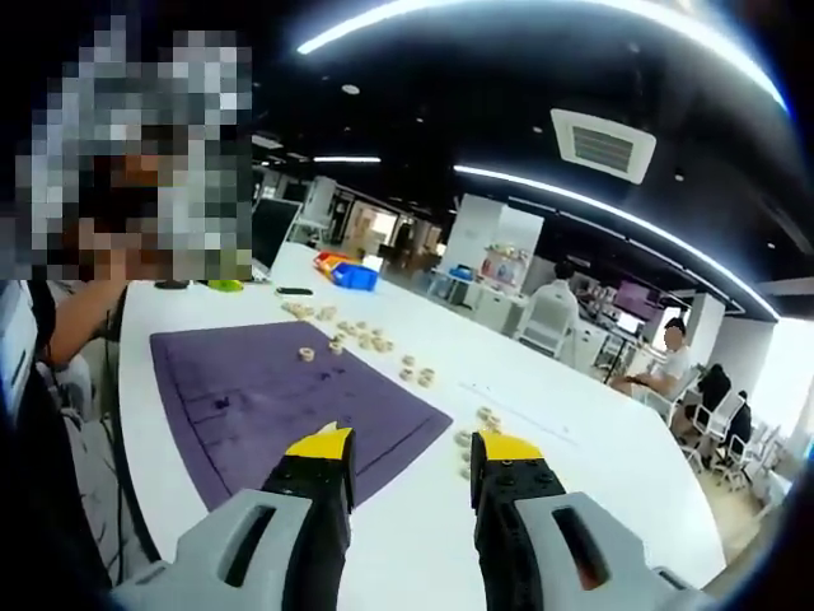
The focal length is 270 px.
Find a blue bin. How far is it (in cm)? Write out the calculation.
Pixel: (351, 276)
Opposite edges: (332, 271), (375, 282)
Size in pixels = √((375 - 332)² + (282 - 271)²) = 44 px
True size ≈ 17.9 cm
Depth = focal length · true size / size in pixels = 270 · 17.9 / 44 = 109.8 cm
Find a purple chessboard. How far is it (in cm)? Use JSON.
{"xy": [242, 397], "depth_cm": 28.0}
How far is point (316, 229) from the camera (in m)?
4.85
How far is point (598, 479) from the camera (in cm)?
30.5
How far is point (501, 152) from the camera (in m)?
2.94
